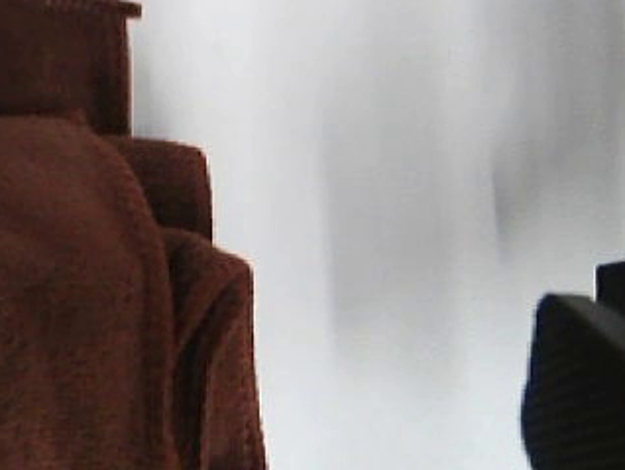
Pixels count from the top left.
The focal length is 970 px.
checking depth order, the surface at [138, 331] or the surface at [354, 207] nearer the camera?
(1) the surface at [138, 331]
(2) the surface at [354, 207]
1
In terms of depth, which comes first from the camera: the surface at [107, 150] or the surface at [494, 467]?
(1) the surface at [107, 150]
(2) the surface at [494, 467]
1
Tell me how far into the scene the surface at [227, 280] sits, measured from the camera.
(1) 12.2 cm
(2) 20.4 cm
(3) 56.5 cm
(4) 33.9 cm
2
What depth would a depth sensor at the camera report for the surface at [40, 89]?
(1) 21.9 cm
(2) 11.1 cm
1
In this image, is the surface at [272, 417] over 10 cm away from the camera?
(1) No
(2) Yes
2
